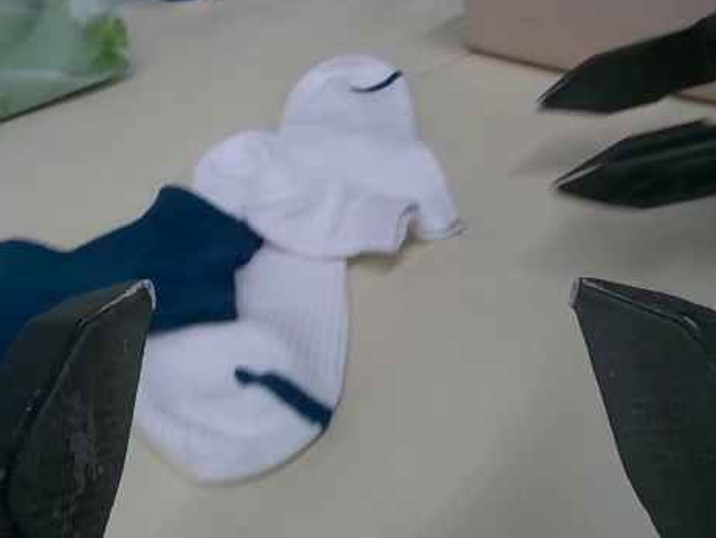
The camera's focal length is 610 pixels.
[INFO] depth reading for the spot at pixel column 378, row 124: 354 millimetres
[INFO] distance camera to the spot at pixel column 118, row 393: 84 millimetres
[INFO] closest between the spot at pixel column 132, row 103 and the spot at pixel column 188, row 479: the spot at pixel column 188, row 479
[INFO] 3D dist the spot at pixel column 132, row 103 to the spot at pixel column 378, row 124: 186 millimetres
